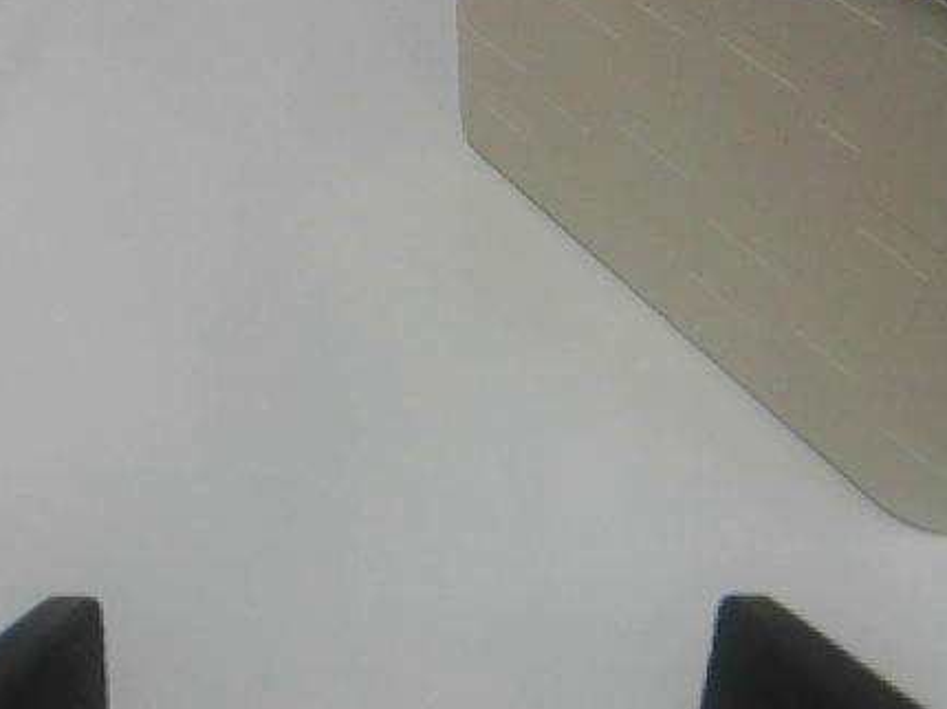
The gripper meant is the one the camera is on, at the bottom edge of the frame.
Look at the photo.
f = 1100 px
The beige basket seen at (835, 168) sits 11.1 in from the gripper's fingertips.
